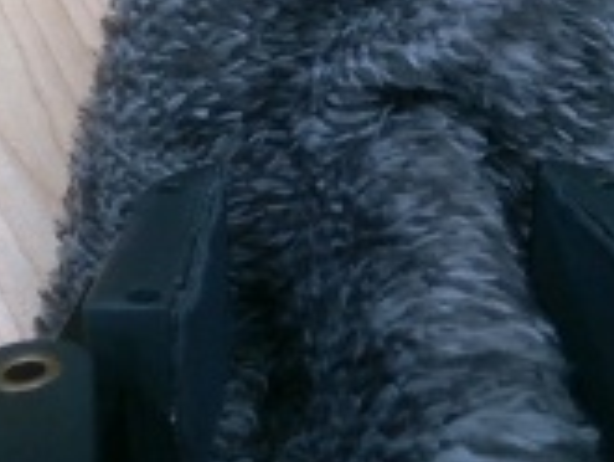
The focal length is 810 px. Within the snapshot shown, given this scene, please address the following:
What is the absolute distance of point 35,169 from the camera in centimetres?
13.4

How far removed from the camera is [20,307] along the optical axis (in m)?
0.12

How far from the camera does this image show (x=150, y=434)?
70mm

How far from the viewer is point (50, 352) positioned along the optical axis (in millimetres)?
68

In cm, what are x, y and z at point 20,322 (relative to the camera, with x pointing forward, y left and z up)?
(12.4, 4.3, -1.4)

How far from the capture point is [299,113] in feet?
0.31

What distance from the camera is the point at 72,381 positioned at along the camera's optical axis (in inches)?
2.56

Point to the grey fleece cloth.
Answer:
(437,95)

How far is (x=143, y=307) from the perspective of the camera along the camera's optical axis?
6.8 centimetres

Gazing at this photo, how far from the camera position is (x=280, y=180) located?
0.10m

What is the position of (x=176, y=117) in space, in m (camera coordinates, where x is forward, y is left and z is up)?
(0.097, 0.016, 0.014)
